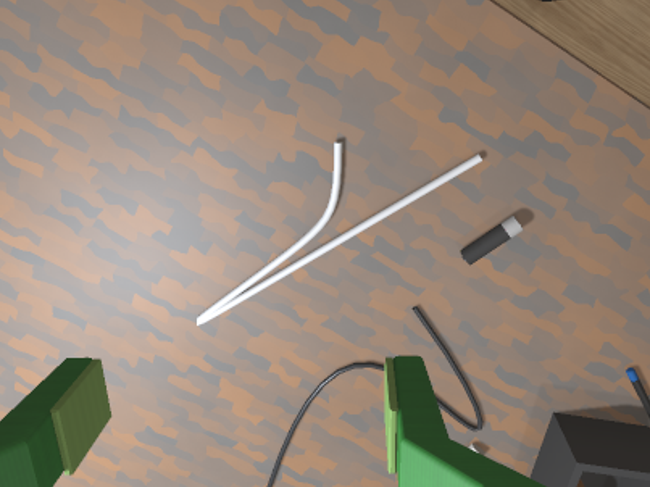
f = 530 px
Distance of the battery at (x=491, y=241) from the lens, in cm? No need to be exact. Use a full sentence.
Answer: Measured from the camera, the battery at (x=491, y=241) is 41 cm away.
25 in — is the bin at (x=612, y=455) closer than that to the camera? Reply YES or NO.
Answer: YES
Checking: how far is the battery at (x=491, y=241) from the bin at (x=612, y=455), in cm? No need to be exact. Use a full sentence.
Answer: The bin at (x=612, y=455) lies at a distance from the battery at (x=491, y=241) of about 21 cm.
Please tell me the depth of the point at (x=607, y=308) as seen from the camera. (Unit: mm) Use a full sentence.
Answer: Relative to the camera, the point at (x=607, y=308) sits at a depth of 435 mm.
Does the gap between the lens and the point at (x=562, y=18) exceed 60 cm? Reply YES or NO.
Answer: YES
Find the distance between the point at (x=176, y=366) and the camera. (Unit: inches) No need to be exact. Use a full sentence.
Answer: Measured from the camera, the point at (x=176, y=366) is 19 in away.
